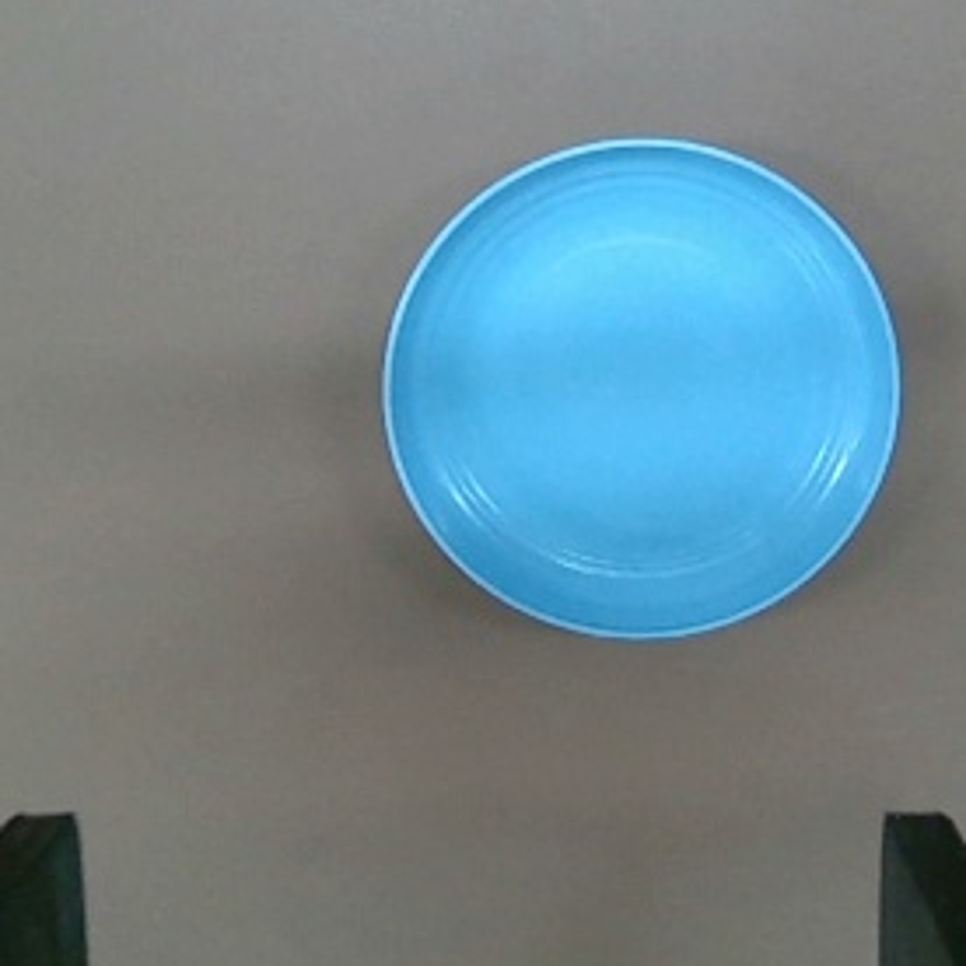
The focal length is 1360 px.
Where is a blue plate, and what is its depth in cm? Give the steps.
Location: (642, 386)
Edge pixels: (386, 388), (897, 388)
Span in the image = 897 − 386 = 511 px
True span ≈ 19.6 cm
Distance = focal length × true span ÷ span in the image = 1360 × 19.6 ÷ 511 = 52.2 cm
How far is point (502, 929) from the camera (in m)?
0.595
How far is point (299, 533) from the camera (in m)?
0.557
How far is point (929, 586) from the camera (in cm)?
55.9
